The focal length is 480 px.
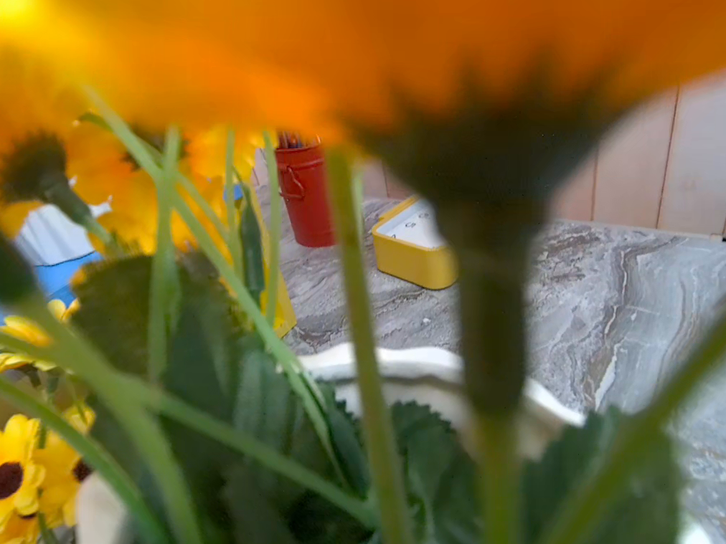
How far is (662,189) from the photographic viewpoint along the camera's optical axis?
0.523 m

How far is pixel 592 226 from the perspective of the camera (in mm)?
507

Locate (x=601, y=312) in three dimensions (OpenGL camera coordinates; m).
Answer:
(0.200, -0.033, -0.394)

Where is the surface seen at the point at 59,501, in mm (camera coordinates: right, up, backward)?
(-103, -74, -165)

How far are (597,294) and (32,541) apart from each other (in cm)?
40.9

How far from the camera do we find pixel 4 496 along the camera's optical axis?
166mm

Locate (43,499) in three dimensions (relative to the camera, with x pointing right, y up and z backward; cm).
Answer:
(-10.8, -7.3, -16.5)

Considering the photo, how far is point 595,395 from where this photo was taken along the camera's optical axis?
1.073ft

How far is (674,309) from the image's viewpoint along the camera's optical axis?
0.378 metres

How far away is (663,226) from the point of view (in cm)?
53.6

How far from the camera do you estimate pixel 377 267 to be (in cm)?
51.6

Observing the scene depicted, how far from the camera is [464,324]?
6.4 centimetres

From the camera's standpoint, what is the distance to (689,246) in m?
0.442

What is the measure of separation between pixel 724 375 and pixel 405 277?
0.274 meters

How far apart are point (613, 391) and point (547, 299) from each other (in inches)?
4.39

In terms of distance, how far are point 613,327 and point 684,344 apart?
0.050 metres
